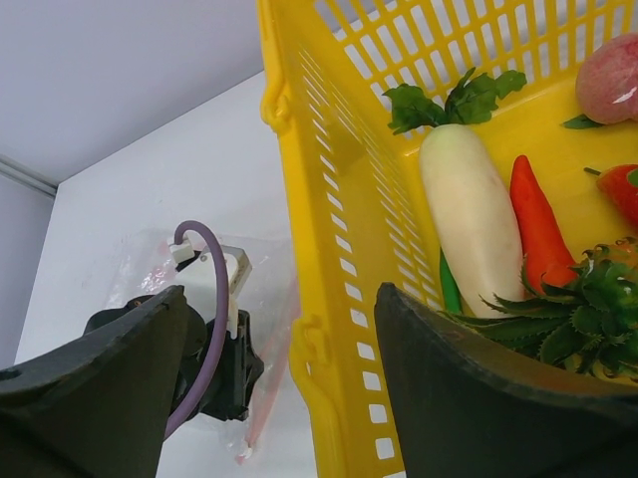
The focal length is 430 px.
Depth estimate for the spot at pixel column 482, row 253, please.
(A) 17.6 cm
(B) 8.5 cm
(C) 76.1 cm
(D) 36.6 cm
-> (D)
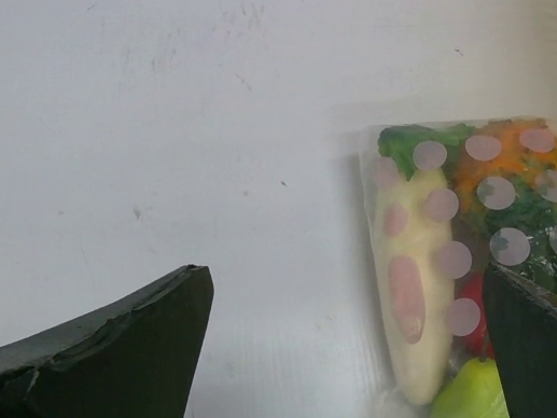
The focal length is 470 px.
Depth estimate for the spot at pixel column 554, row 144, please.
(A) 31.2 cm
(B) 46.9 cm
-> (A)
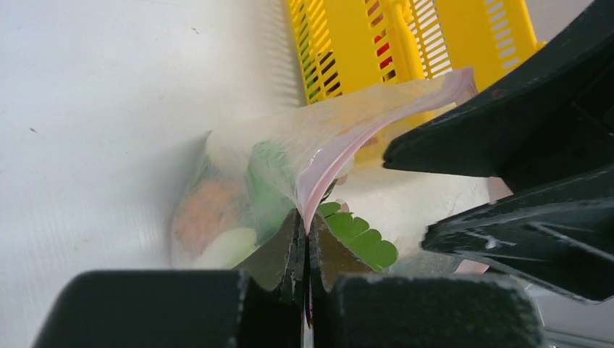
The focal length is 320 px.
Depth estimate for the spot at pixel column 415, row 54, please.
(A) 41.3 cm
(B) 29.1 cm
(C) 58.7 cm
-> (B)
